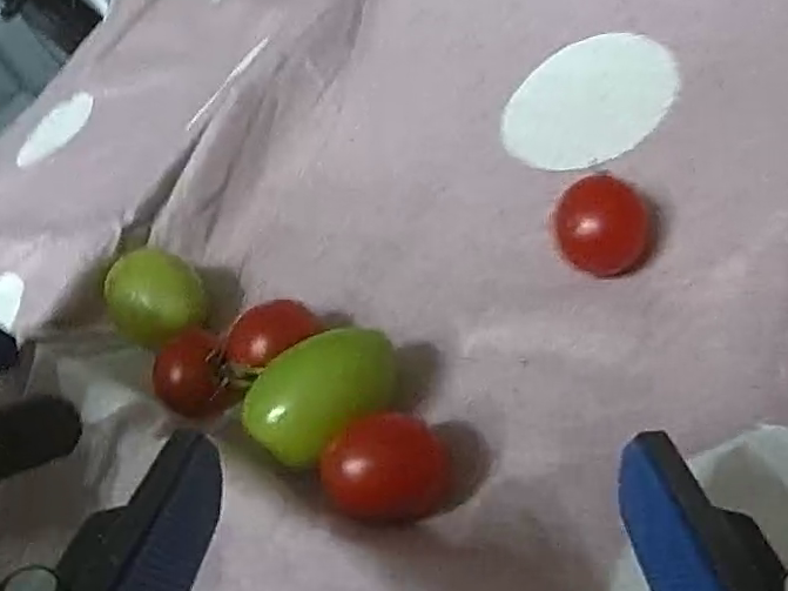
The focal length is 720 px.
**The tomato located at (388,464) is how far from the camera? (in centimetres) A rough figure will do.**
16 cm

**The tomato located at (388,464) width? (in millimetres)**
31 mm

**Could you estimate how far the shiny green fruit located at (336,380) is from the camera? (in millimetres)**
181 mm

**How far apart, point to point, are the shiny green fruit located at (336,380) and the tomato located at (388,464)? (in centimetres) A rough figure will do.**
3 cm

